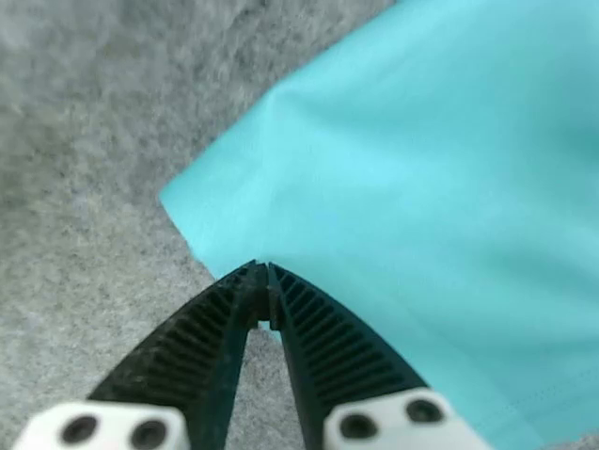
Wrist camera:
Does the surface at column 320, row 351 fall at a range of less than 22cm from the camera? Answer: yes
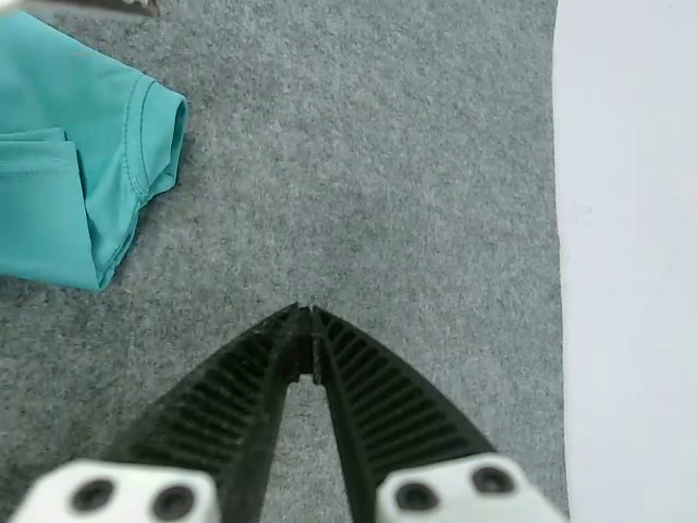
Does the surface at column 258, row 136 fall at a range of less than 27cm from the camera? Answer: no
